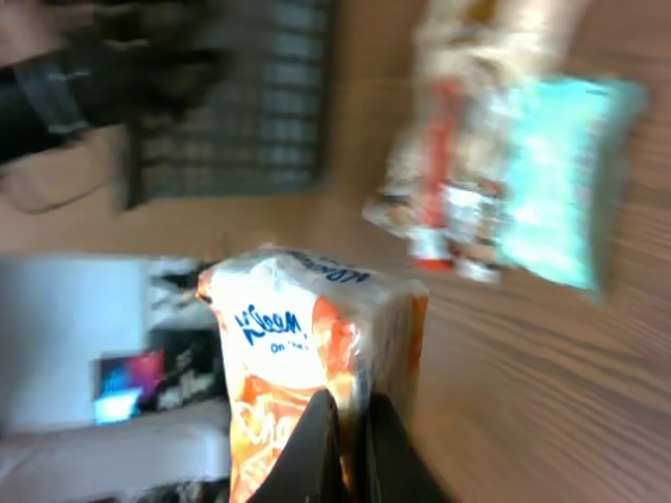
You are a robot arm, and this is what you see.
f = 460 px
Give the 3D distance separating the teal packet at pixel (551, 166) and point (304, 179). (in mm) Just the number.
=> 420
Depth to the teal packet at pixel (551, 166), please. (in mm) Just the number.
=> 263
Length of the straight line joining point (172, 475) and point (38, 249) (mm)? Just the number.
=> 580
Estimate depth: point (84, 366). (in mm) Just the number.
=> 3485
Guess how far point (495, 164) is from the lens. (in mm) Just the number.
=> 324
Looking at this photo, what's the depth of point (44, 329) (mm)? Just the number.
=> 3353
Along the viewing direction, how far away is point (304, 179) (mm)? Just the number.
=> 643
